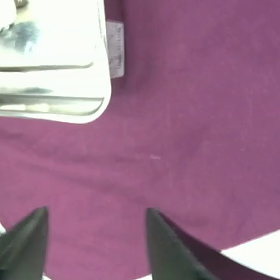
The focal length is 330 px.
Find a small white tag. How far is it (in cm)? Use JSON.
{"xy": [115, 48], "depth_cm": 24.6}
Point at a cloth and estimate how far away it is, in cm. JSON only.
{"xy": [226, 119], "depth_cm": 24.9}
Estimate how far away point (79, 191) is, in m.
0.362
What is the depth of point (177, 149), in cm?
28.1
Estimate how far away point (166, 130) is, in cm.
27.8
